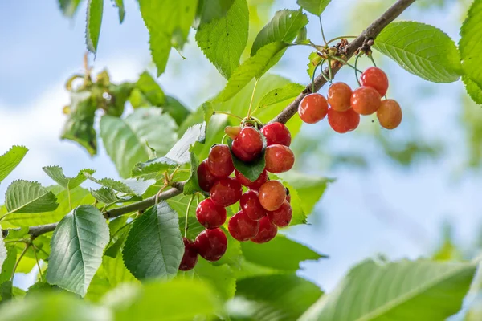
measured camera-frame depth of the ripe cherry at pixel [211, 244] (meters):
0.559
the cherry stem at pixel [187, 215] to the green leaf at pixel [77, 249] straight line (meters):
0.080
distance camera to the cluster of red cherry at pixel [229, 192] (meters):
0.535
